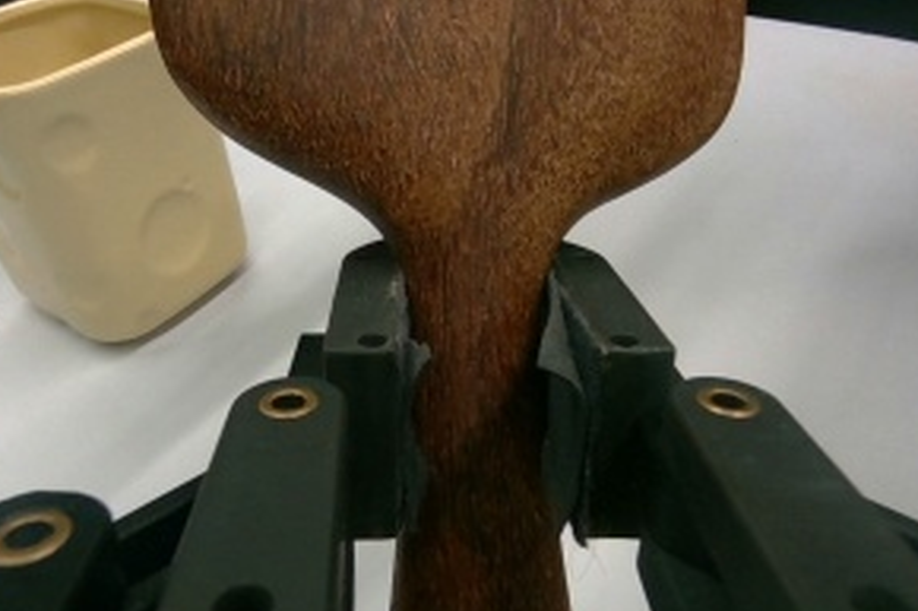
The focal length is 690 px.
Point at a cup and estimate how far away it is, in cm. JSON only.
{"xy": [77, 147], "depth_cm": 21.8}
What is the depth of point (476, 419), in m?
0.095
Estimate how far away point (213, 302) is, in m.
0.298
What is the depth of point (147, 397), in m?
0.258
